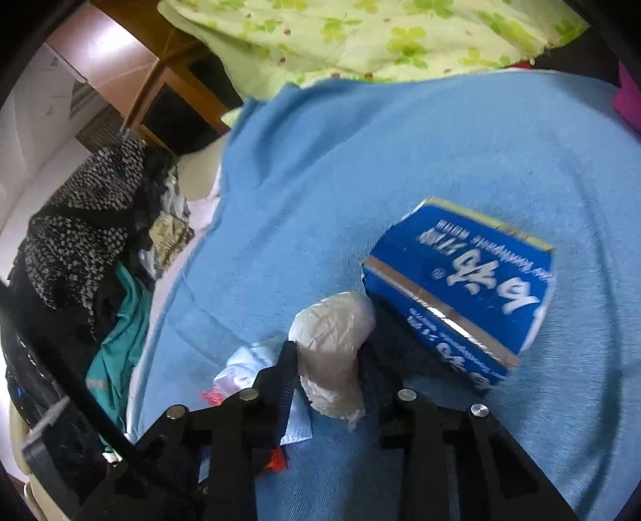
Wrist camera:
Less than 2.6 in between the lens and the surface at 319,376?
nope
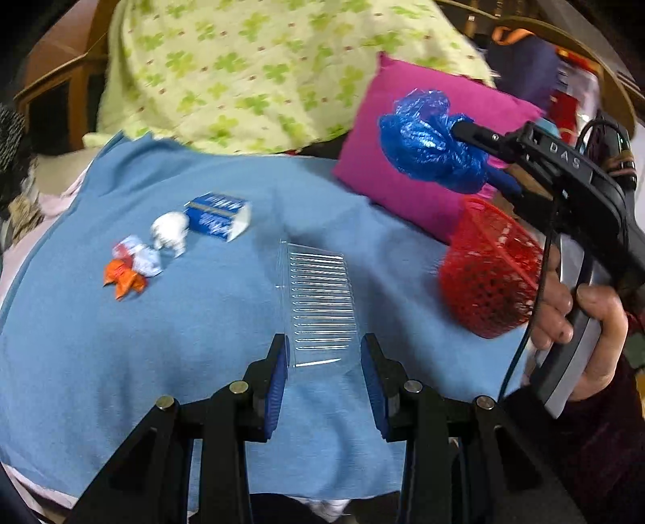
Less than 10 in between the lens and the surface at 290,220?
nope
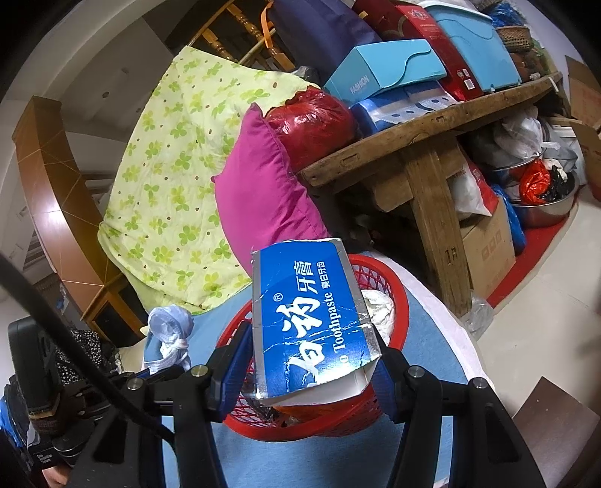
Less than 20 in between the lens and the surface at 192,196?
nope
